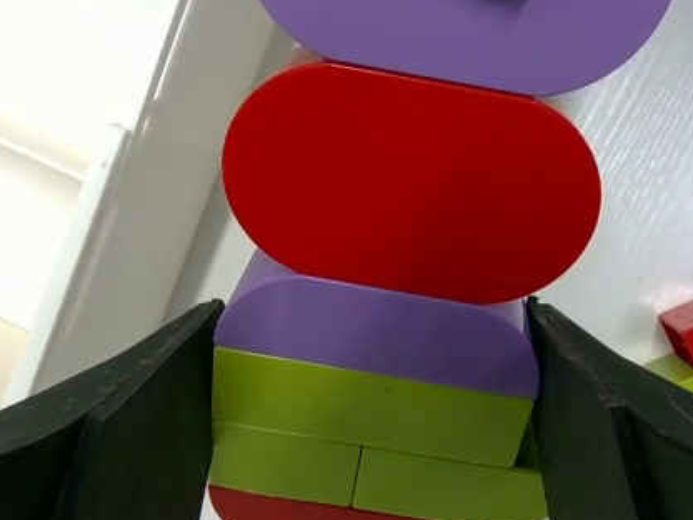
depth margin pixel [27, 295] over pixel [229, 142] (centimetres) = 18.3
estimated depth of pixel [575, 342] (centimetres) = 11.3
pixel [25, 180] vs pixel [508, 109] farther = pixel [25, 180]
